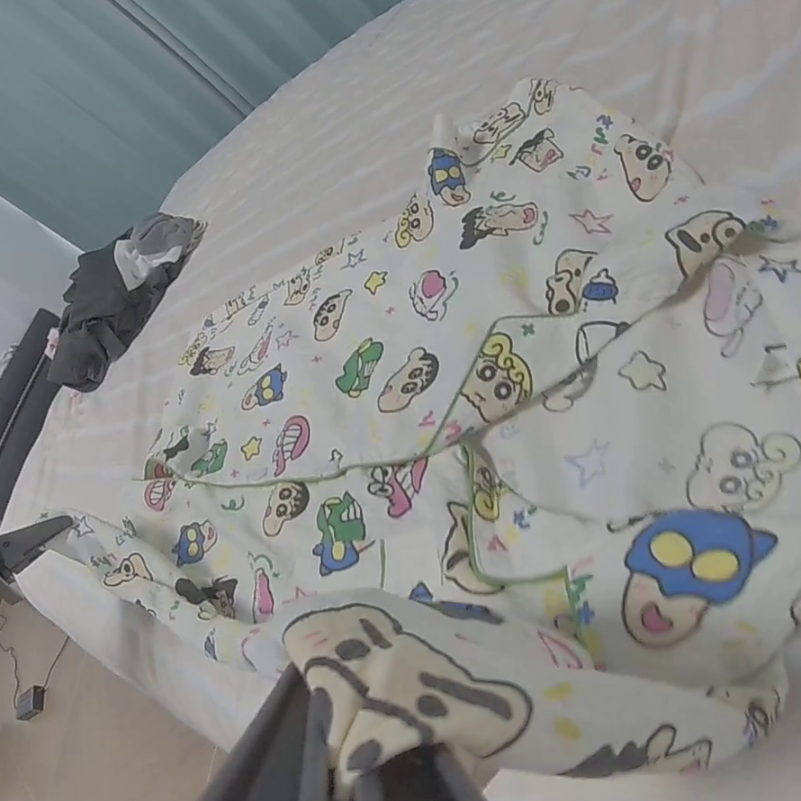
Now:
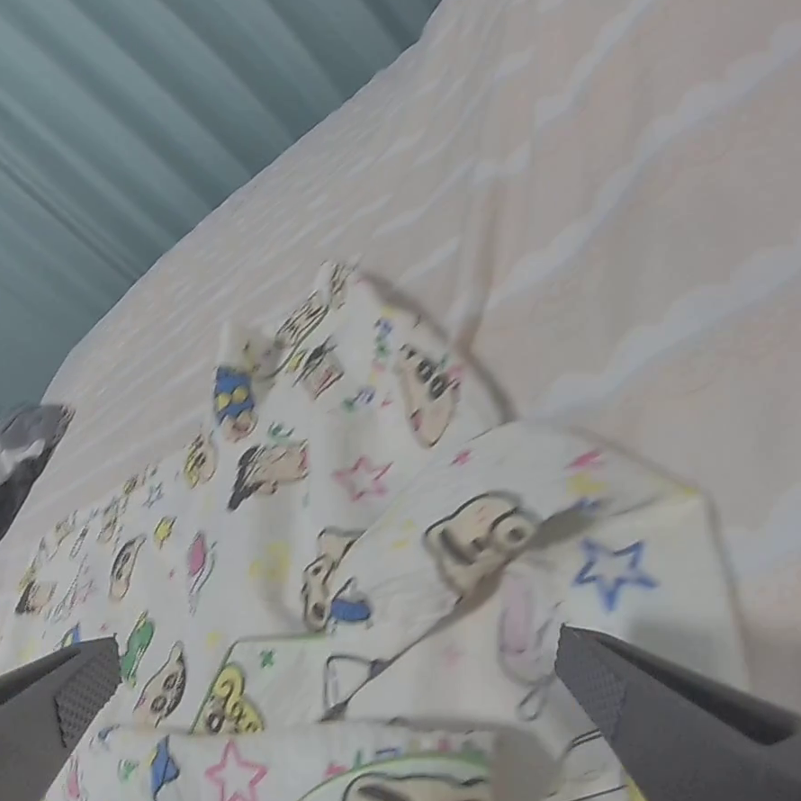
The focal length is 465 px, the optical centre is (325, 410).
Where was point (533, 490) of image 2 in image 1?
[738, 210]
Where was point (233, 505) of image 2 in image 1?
[466, 245]
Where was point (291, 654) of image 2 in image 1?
[547, 326]
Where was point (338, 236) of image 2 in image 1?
[522, 63]
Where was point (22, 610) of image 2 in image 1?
[198, 372]
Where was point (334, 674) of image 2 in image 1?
[585, 336]
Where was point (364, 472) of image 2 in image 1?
[591, 218]
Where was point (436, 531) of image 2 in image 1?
[674, 231]
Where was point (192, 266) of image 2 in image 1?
[331, 93]
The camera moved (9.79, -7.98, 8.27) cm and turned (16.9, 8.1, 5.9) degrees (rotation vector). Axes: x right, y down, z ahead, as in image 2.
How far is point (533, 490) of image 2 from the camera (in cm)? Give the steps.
In image 1: (738, 210)
Lens distortion: too large to triangulate
Depth: about 12.8 cm
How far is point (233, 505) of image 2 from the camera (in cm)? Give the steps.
In image 1: (466, 245)
Lens distortion: too large to triangulate
Depth: about 25.9 cm
